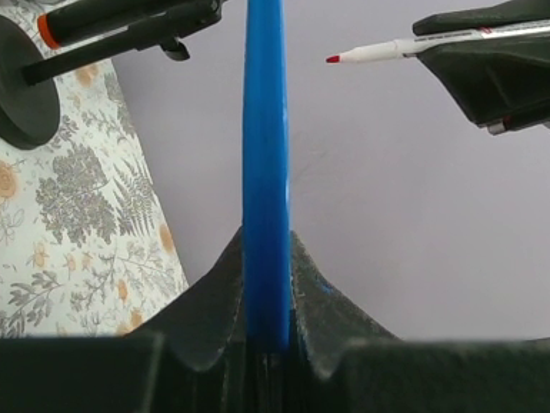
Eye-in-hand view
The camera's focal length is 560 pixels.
Based on this photo, what's the distance between the spot at pixel (119, 36) and the spot at pixel (370, 149) (cm)? Reply in plain English.
Looks like 43 centimeters.
Determine whether the spot at pixel (330, 20) is positioned farther from the camera than the spot at pixel (20, 63). True or false?
true
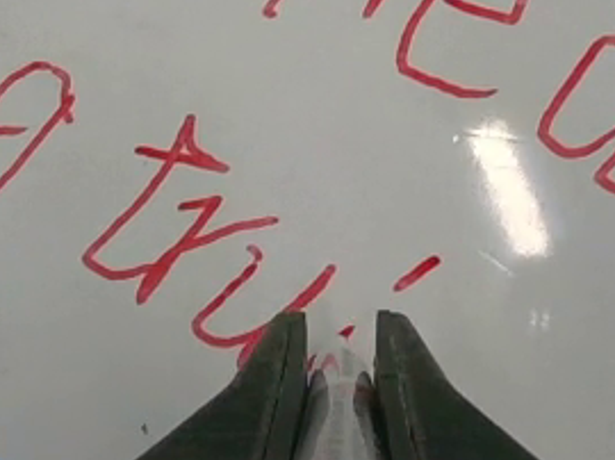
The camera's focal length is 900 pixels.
Based on this photo, what's the distance between the spot at pixel (468, 153) and the spot at pixel (529, 310) (cm)? Reply in plain English.
Looks like 4 centimeters.
Determine whether the spot at pixel (329, 411) is positioned farther from the camera than the spot at pixel (269, 76). True or false?
false
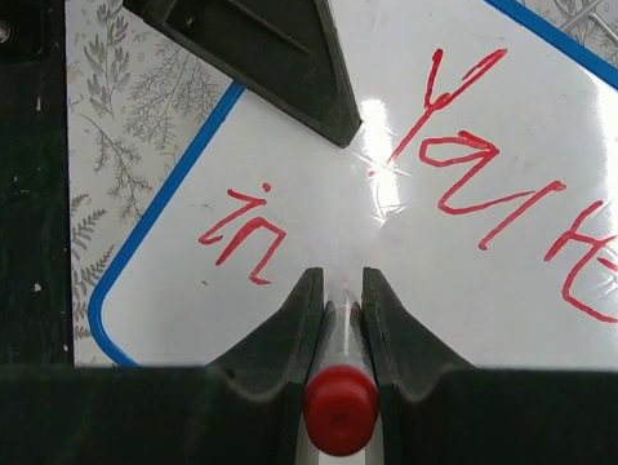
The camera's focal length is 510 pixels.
Based on this photo, what's the distance between the spot at pixel (323, 111) and the spot at pixel (592, 315) (cm)? Reply in plain English.
Looks like 12 centimeters.
Determine whether the spot at pixel (54, 442) is positioned farther from the camera than the spot at pixel (592, 315). True or false?
false
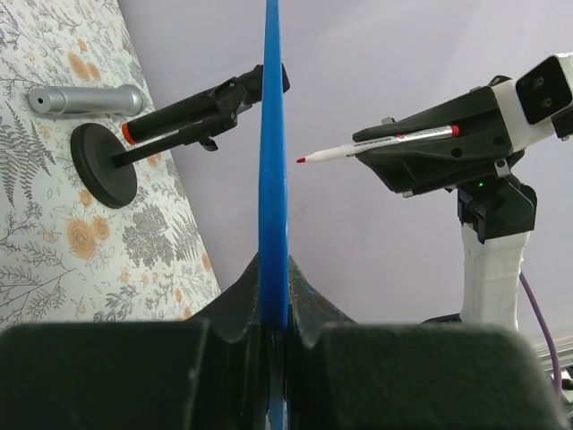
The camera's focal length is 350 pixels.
Based on this photo, what's the distance between the spot at pixel (440, 82) and the spot at pixel (560, 310) (cm)? Reply in plain English.
Looks like 59 centimeters.
Determine whether the spot at pixel (440, 82) is positioned farther from the camera than the spot at pixel (105, 86). True or false?
true
